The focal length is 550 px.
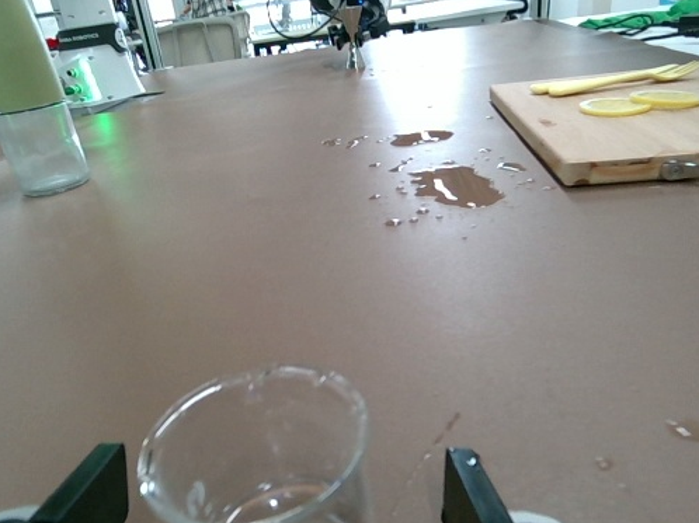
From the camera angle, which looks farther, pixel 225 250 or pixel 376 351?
pixel 225 250

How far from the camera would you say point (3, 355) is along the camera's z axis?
0.875ft

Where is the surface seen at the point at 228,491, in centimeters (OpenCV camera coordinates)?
(-4.0, 7.5, 17.5)

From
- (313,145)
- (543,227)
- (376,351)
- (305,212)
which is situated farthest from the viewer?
(313,145)

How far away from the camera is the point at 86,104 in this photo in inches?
40.45

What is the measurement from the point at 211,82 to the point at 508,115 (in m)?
0.85

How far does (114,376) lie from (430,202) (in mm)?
238

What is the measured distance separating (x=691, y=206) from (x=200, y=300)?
294 mm

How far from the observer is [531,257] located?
298 millimetres

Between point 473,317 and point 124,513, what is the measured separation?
164 millimetres

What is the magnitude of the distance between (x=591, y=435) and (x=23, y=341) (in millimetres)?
268

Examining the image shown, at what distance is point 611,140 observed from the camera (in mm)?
408

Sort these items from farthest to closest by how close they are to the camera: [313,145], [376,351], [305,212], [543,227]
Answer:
[313,145] → [305,212] → [543,227] → [376,351]

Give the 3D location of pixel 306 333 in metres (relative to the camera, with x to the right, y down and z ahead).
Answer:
(-0.020, 0.034, 0.255)

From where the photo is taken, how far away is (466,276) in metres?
0.28

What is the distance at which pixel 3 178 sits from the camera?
613 millimetres

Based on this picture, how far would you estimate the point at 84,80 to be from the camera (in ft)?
3.33

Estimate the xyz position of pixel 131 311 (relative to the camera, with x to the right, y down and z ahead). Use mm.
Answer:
(-120, 28, 293)

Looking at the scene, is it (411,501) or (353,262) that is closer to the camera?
(411,501)

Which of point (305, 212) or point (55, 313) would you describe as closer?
point (55, 313)

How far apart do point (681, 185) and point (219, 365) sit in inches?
12.41

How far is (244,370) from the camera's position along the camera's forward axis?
9.18 inches

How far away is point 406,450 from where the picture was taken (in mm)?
183
